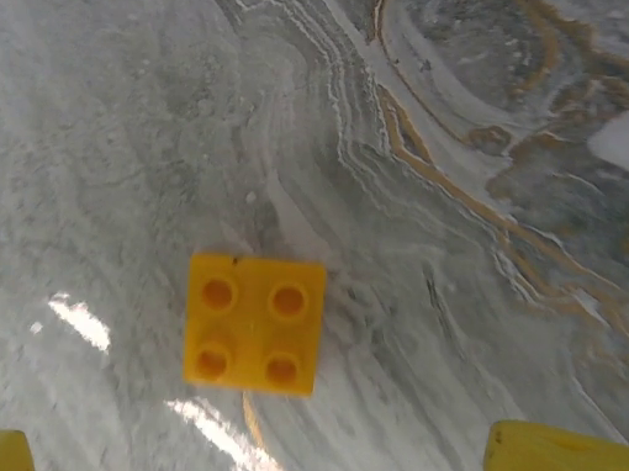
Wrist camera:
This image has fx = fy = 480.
I'm about to grab the small square orange brick. How wide is it?

3.1 cm.

Checking: how far is the small square orange brick from my camera right now?

11.1 cm.

